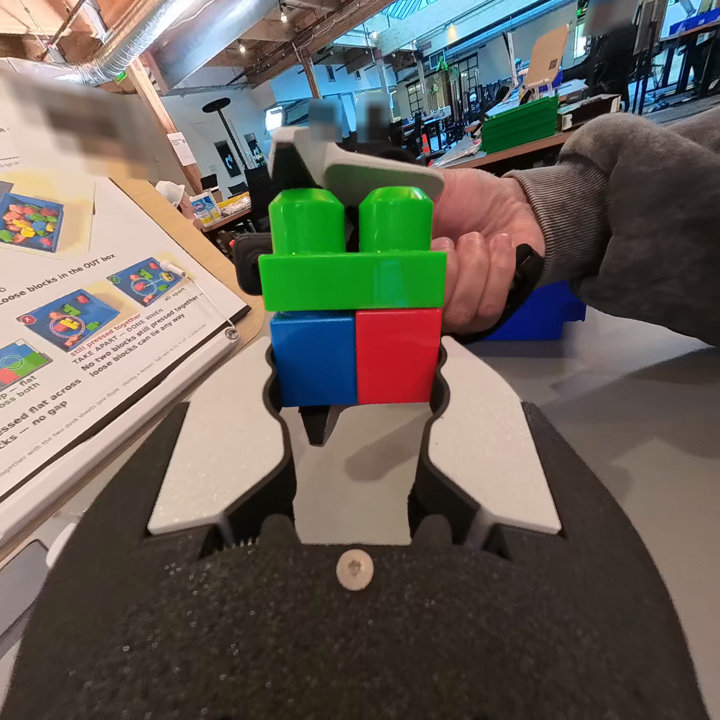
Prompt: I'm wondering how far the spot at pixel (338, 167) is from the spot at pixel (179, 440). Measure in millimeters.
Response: 103 mm

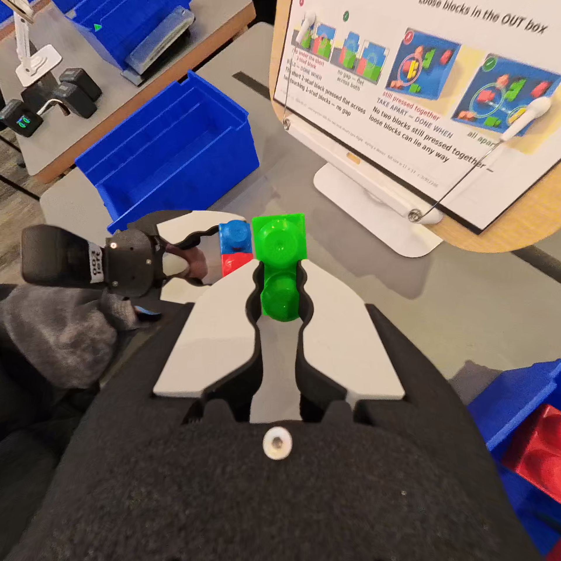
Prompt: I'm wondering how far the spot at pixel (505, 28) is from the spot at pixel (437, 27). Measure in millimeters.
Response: 43 mm

